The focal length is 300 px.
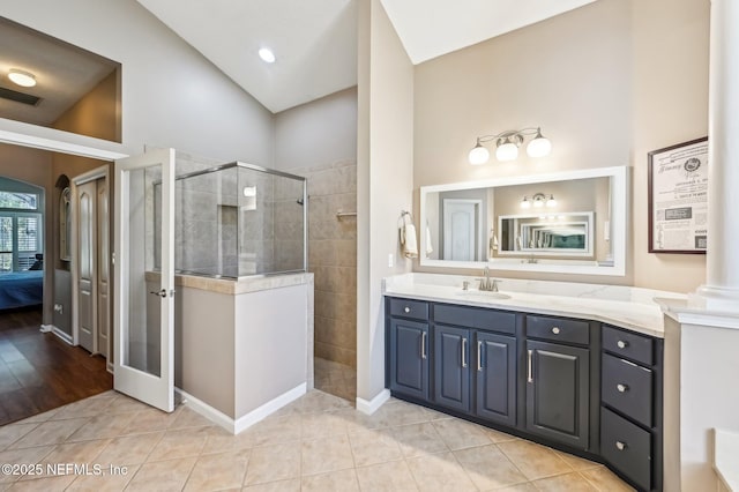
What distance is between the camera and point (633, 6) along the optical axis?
215 cm

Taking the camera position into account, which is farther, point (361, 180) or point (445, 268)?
point (445, 268)

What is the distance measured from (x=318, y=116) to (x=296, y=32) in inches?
37.3

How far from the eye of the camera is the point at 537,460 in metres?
1.93

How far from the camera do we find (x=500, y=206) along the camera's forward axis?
2.70 meters

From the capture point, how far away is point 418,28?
268 centimetres

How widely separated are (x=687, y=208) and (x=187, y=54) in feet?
14.5

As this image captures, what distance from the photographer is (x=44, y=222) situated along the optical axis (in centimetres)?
423

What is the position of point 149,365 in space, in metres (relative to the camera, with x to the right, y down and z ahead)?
(-1.93, 1.05, 2.67)

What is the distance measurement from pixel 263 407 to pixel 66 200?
4203mm

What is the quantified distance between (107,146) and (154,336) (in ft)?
5.68

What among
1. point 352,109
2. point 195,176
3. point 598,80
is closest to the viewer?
point 598,80

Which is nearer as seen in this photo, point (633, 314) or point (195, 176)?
point (633, 314)

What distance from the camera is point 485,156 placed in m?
2.68

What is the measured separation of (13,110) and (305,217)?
330cm

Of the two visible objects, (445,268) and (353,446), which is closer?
(353,446)

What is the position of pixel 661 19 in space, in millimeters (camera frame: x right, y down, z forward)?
(1927, -1499, 2010)

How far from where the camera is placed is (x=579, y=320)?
1.93 meters

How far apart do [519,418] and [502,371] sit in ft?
1.06

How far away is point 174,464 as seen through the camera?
6.13 ft

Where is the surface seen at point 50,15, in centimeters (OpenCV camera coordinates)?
(-253, -182, 241)

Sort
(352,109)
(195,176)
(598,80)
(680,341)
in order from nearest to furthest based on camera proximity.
1. (680,341)
2. (598,80)
3. (195,176)
4. (352,109)

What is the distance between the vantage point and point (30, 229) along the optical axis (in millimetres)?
6988
